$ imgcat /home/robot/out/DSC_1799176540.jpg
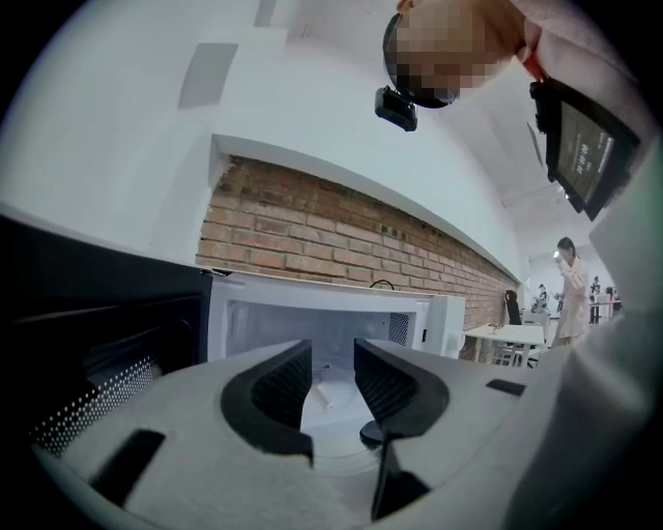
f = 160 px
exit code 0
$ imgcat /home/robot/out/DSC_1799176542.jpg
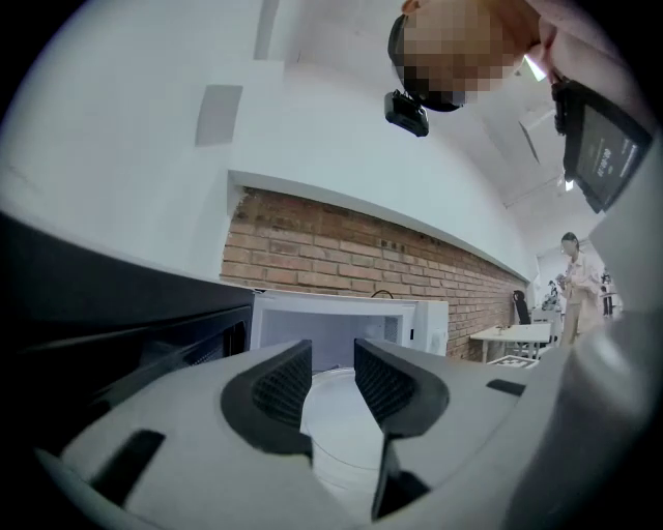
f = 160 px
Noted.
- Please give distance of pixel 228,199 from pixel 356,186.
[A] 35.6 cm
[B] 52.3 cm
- [B]
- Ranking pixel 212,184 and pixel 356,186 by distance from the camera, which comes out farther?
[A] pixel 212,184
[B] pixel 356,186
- [B]
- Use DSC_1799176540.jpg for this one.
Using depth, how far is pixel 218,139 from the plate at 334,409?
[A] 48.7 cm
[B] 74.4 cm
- [B]
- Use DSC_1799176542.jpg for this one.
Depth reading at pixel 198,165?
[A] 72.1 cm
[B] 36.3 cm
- [B]
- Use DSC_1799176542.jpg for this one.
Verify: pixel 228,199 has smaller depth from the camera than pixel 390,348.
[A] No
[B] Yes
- [A]
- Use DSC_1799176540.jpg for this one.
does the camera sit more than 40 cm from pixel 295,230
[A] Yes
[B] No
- [A]
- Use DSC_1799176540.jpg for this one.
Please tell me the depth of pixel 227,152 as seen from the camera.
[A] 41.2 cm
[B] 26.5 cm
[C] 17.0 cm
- [A]
